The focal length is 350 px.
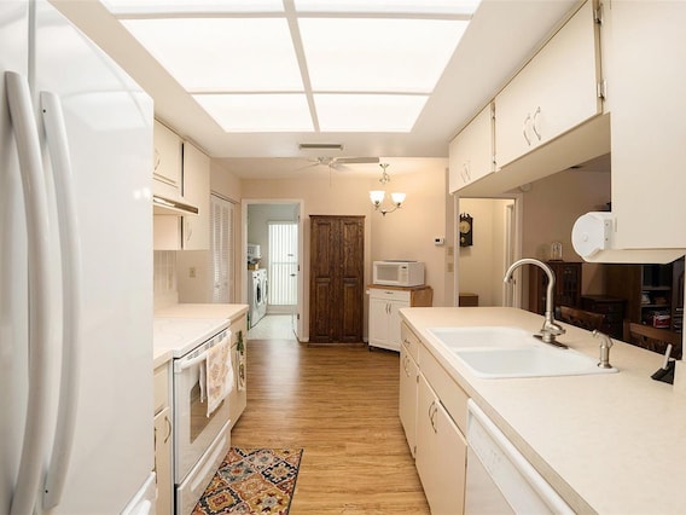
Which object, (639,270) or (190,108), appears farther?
(639,270)

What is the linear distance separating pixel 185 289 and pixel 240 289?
127 cm

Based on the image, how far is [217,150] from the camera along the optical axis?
9.19 ft

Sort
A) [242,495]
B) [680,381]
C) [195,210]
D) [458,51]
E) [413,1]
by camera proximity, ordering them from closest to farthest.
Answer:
[680,381] → [413,1] → [458,51] → [242,495] → [195,210]

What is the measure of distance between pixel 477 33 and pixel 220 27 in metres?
0.99

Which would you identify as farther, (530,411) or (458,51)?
(458,51)

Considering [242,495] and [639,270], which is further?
[639,270]

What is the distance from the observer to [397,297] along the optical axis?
4413 millimetres

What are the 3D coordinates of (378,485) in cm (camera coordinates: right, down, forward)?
(20, 129, 197)

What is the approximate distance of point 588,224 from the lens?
1006 millimetres

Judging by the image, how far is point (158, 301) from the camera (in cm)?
259

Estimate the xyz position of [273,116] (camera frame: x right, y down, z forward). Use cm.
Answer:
(-44, -89, 222)

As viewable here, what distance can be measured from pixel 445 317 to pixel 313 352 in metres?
2.66

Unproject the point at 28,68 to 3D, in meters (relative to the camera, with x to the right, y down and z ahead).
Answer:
(-0.55, -0.33, 0.62)

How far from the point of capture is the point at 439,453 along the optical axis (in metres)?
1.49

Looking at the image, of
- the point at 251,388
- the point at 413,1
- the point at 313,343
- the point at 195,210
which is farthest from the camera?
the point at 313,343

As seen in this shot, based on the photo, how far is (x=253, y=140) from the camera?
2541mm

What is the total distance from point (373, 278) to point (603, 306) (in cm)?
261

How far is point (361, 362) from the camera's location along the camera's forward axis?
4.13m

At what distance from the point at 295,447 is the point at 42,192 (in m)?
2.26

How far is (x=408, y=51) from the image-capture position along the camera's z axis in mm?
1510

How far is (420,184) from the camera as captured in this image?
4657 millimetres

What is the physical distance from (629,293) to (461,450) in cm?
375
